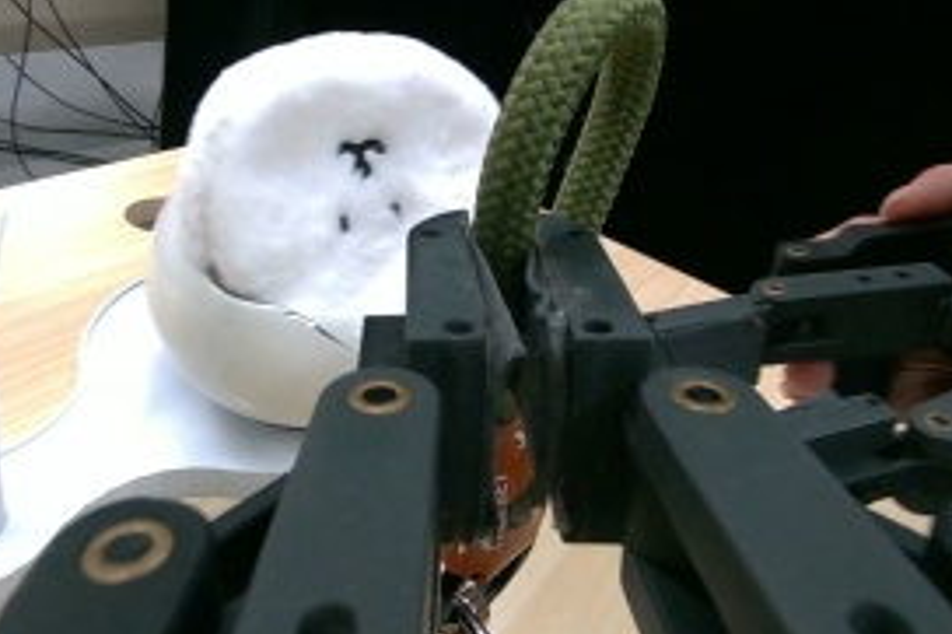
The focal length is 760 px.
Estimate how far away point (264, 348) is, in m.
0.276
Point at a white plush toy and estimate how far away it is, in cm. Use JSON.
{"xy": [341, 124], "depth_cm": 29.6}
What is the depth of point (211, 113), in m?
0.268
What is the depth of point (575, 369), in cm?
7.9
